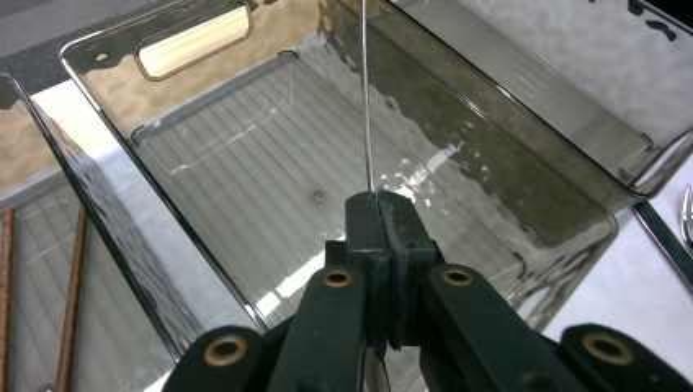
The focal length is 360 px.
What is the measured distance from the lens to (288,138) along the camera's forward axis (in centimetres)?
26.5

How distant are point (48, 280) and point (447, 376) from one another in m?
0.242

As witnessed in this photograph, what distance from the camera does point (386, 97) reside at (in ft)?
0.862

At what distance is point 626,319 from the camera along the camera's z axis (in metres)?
0.221

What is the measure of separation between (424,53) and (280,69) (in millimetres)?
131

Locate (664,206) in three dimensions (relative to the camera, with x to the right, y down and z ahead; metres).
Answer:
(0.236, 0.008, 0.261)

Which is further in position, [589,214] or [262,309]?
[262,309]

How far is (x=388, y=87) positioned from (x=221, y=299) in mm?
181

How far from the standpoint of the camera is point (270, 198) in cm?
24.2

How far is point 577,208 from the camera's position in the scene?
0.582ft

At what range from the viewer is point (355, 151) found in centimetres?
26.4

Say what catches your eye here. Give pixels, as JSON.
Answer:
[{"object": "thin metal utensil", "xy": [365, 98]}]

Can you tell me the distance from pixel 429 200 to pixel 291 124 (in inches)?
4.61

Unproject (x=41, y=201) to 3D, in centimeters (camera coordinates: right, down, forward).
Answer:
(-19.9, 0.3, 23.0)

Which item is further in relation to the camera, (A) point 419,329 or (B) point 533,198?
(B) point 533,198

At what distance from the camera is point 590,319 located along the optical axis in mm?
220

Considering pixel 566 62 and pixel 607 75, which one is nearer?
pixel 607 75

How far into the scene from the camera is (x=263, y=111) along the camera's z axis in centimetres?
27.6
